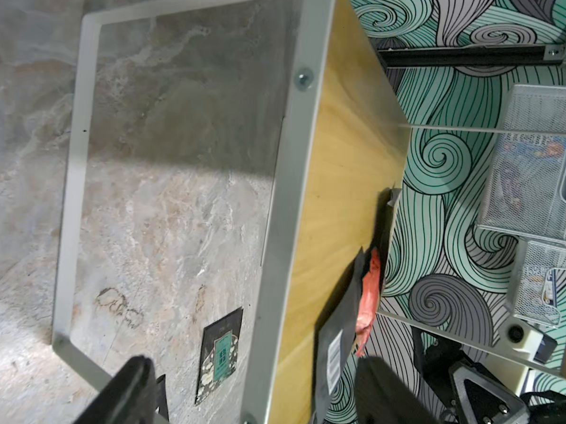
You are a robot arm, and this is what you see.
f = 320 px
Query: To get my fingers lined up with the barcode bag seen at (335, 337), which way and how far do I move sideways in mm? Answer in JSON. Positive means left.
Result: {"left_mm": -46}
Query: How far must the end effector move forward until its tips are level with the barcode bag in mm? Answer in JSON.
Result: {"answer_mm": 67}
